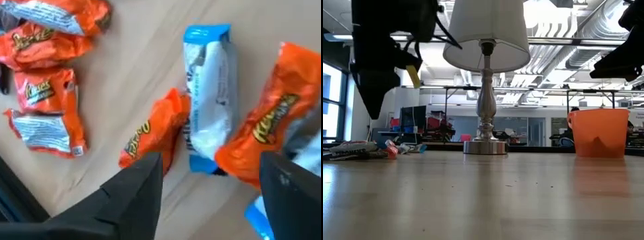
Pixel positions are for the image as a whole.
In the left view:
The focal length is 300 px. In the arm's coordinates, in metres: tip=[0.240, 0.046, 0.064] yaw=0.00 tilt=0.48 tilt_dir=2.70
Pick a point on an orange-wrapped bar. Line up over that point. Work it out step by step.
Orange-wrapped bar: at (268, 121)
Spot straight below the gripper: (251, 134)
Offset right in the picture: about 0.009 m
Offset up in the picture: about 0.007 m
Picture right, in the arm's axes = (cos(yaw), sin(yaw)) = (cos(0.00), sin(0.00)) = (1.000, 0.000)
Picture up, in the arm's axes = (-sin(yaw), cos(yaw)) = (0.000, 1.000)
Move = offset right * picture right + offset up * picture up = 0.009 * (1.000, 0.000) + 0.007 * (0.000, 1.000) = (0.009, 0.007) m
Goal = tip + move = (0.240, 0.046) + (0.009, 0.007) = (0.249, 0.053) m
Length of the move = sqrt(0.009^2 + 0.007^2) = 0.011 m
Lined up already (within 0.02 m)? 0.011 < 0.02, so yes
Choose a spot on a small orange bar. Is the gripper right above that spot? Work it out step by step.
Small orange bar: at (153, 130)
Spot straight below the gripper: (251, 134)
Offset right in the picture: about -0.057 m
Offset up in the picture: about -0.002 m
Picture right, in the arm's axes = (cos(yaw), sin(yaw)) = (cos(0.00), sin(0.00)) = (1.000, 0.000)
Picture up, in the arm's axes = (-sin(yaw), cos(yaw)) = (0.000, 1.000)
Move = offset right * picture right + offset up * picture up = -0.057 * (1.000, 0.000) + (-0.002) * (0.000, 1.000) = (-0.057, -0.002) m
Goal = tip + move = (0.240, 0.046) + (-0.057, -0.002) = (0.183, 0.044) m
Length of the move = sqrt((-0.057)^2 + (-0.002)^2) = 0.057 m
Lined up (within 0.02 m)? 0.057 >= 0.02, so no
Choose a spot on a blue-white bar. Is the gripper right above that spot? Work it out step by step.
Blue-white bar: at (208, 93)
Spot straight below the gripper: (251, 134)
Offset right in the picture: about -0.025 m
Offset up in the picture: about 0.021 m
Picture right, in the arm's axes = (cos(yaw), sin(yaw)) = (cos(0.00), sin(0.00)) = (1.000, 0.000)
Picture up, in the arm's axes = (-sin(yaw), cos(yaw)) = (0.000, 1.000)
Move = offset right * picture right + offset up * picture up = -0.025 * (1.000, 0.000) + 0.021 * (0.000, 1.000) = (-0.025, 0.021) m
Goal = tip + move = (0.240, 0.046) + (-0.025, 0.021) = (0.215, 0.067) m
Length of the move = sqrt((-0.025)^2 + 0.021^2) = 0.033 m
Lined up (within 0.02 m)? 0.033 >= 0.02, so no
